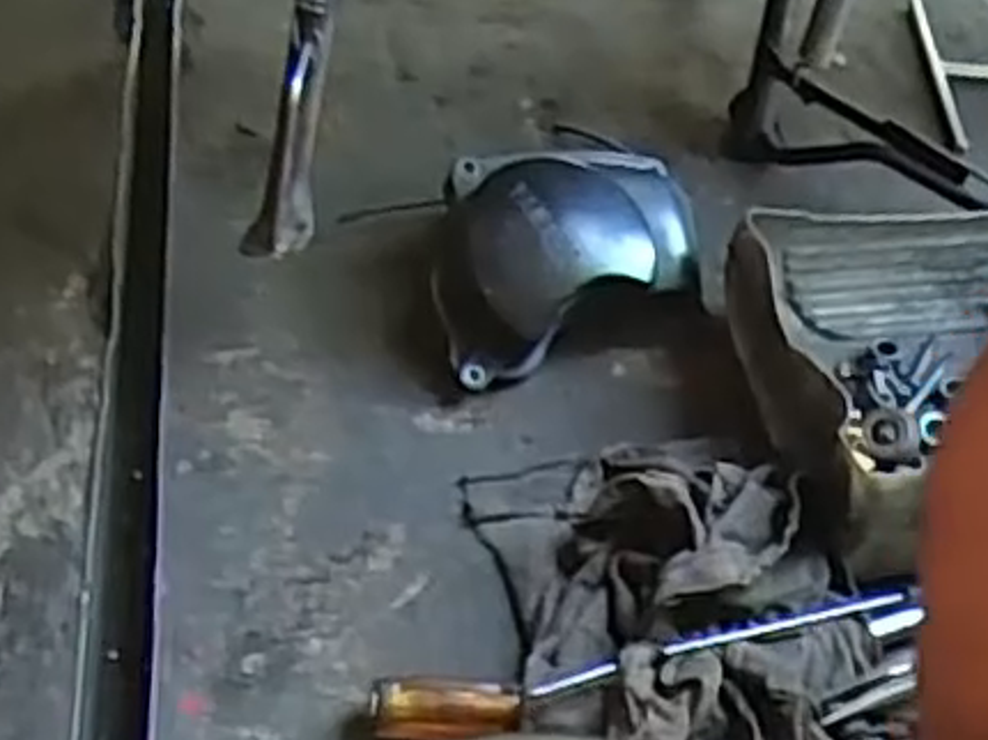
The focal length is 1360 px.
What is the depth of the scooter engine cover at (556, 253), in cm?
73.7
